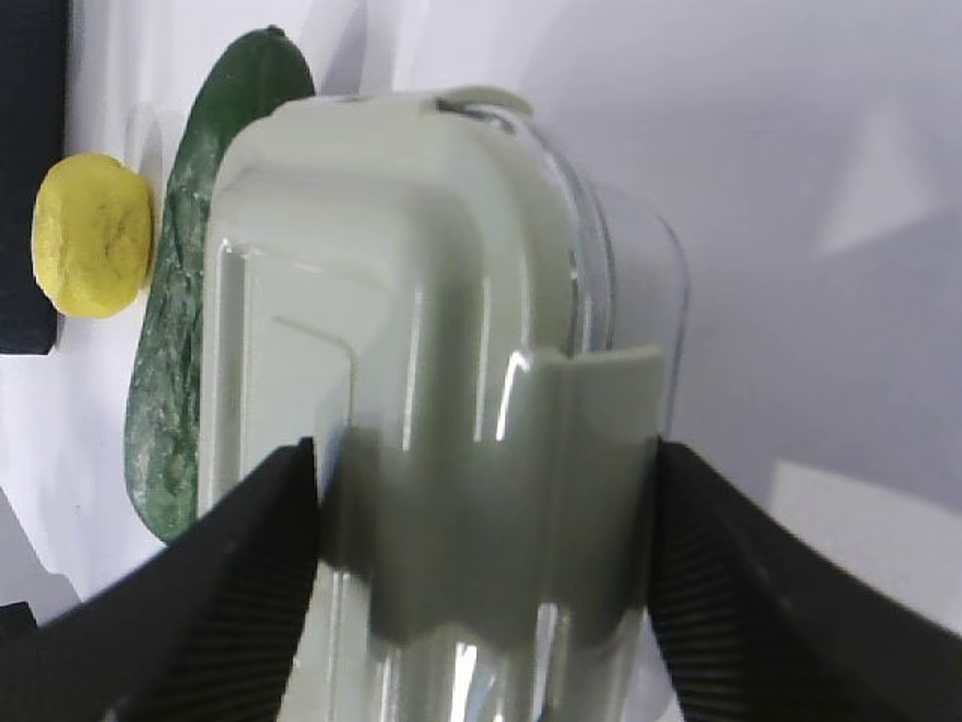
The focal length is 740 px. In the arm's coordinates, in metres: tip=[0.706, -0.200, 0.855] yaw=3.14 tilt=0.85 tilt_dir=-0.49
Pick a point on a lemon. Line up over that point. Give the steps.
Lemon: at (92, 211)
Spot straight below the gripper: (477, 487)
Gap right in the image: about -0.240 m
Gap up in the image: about 0.063 m
Image right, in the arm's axes = (cos(yaw), sin(yaw)) = (cos(3.14), sin(3.14)) = (-1.000, 0.002)
Image up, in the arm's axes = (-sin(yaw), cos(yaw)) = (-0.002, -1.000)
Move = gap right * image right + gap up * image up = -0.240 * (-1.000, 0.002) + 0.063 * (-0.002, -1.000) = (0.240, -0.063) m
Goal = tip + move = (0.706, -0.200) + (0.240, -0.063) = (0.946, -0.263) m
Distance to move = sqrt(0.240^2 + (-0.063)^2) = 0.248 m
Already lined up (within 0.02 m)? 0.248 >= 0.02, so no
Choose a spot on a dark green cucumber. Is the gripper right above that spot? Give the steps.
Dark green cucumber: at (262, 71)
Spot straight below the gripper: (477, 487)
Gap right in the image: about -0.095 m
Gap up in the image: about 0.089 m
Image right, in the arm's axes = (cos(yaw), sin(yaw)) = (cos(3.14), sin(3.14)) = (-1.000, 0.002)
Image up, in the arm's axes = (-sin(yaw), cos(yaw)) = (-0.002, -1.000)
Move = gap right * image right + gap up * image up = -0.095 * (-1.000, 0.002) + 0.089 * (-0.002, -1.000) = (0.095, -0.089) m
Goal = tip + move = (0.706, -0.200) + (0.095, -0.089) = (0.801, -0.289) m
Distance to move = sqrt(0.095^2 + (-0.089)^2) = 0.130 m
Lined up (within 0.02 m)? 0.130 >= 0.02, so no
